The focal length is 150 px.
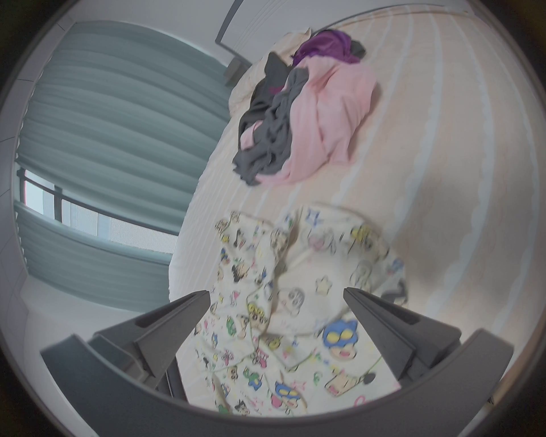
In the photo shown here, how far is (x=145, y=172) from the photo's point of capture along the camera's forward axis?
1040mm

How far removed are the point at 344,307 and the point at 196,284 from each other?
54.1cm

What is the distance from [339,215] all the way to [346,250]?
41 millimetres

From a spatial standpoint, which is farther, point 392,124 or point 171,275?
point 171,275

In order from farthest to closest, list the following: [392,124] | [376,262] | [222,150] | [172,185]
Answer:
[172,185] > [222,150] > [392,124] > [376,262]

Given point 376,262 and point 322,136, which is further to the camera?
point 322,136

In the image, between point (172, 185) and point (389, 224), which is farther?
point (172, 185)

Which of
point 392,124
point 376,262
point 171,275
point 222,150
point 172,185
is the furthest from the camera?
point 172,185

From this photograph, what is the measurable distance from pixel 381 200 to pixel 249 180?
275 mm

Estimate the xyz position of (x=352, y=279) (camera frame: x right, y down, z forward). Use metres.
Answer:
(0.087, 0.066, 0.141)

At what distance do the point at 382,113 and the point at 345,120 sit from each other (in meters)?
0.073

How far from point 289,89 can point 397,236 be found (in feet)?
0.886

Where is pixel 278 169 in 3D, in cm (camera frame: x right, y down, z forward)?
(1.2, -9.0, 26.1)

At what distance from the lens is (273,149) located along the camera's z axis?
0.245 meters

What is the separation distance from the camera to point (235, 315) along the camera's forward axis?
26.2 centimetres

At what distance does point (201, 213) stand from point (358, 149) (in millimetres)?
692

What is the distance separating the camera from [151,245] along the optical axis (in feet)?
4.586

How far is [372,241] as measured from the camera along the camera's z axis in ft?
0.400

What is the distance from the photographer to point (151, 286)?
4.998 feet

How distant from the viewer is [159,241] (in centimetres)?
144.3

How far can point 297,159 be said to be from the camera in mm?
211

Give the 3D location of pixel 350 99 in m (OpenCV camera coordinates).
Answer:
(0.104, -0.159, 0.148)

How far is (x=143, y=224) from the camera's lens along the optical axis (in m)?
1.280
